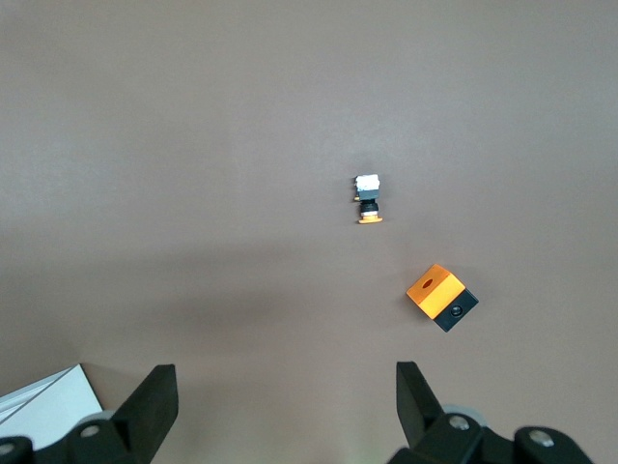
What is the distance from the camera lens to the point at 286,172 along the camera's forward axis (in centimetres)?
61.7

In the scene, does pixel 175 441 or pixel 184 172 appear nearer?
pixel 184 172

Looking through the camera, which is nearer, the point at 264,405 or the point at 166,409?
the point at 166,409

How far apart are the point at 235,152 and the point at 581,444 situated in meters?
0.817

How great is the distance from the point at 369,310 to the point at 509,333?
254 mm

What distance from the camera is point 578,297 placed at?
2.130ft

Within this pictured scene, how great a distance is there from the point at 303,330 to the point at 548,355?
1.450 feet

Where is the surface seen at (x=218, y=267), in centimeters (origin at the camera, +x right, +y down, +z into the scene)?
(-15.8, 5.7, 63.6)

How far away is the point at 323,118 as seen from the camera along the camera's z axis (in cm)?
60.7

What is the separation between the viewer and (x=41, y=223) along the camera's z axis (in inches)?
24.55

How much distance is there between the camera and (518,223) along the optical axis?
631mm

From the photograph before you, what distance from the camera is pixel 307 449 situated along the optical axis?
68.3cm

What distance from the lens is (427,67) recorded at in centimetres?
59.7

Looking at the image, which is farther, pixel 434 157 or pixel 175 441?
pixel 175 441

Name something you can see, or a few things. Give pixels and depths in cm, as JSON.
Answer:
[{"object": "orange cube", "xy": [438, 295], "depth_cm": 56.9}]

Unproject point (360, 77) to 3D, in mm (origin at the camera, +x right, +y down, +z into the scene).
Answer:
(79, -250, 598)

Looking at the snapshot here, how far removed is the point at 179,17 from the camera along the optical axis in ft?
1.912

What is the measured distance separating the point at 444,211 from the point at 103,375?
66.1cm
